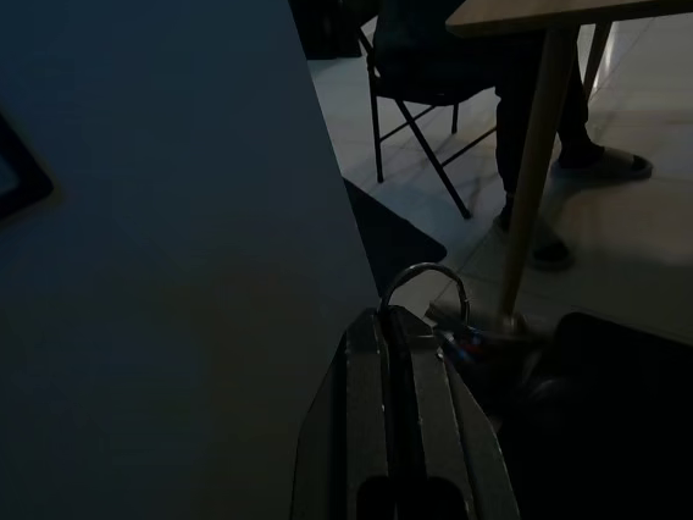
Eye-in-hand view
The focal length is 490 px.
farther object (the spot at pixel (397,315) | the spot at pixel (282,249)):
The spot at pixel (282,249)
the spot at pixel (408,392) depth estimate:
3.1 inches
deeper object, the spot at pixel (293,134) vs the spot at pixel (35,77):
The spot at pixel (293,134)
proximity winner the spot at pixel (177,120) vs the spot at pixel (311,468):
The spot at pixel (311,468)
